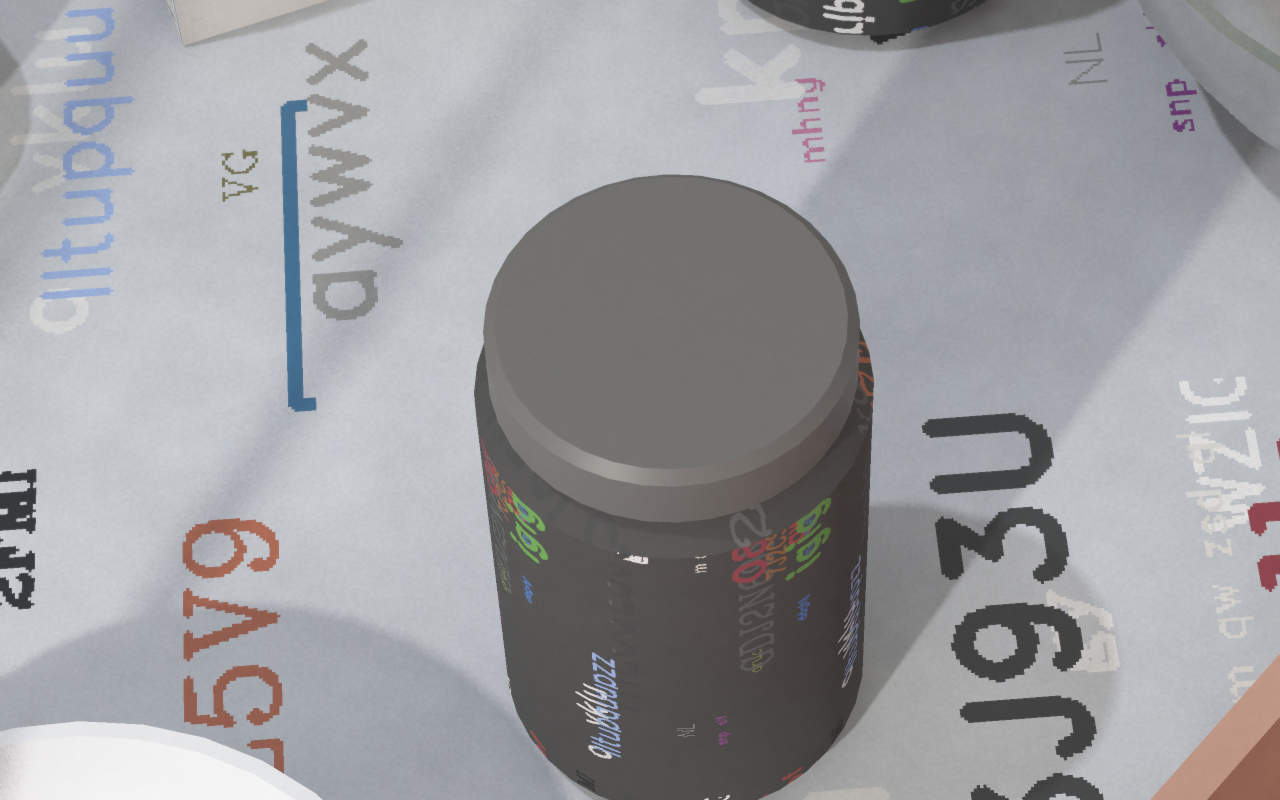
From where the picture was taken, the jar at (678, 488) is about 60.8cm away.
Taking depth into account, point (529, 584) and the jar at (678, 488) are 5.3cm apart.
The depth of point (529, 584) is 65.1cm.
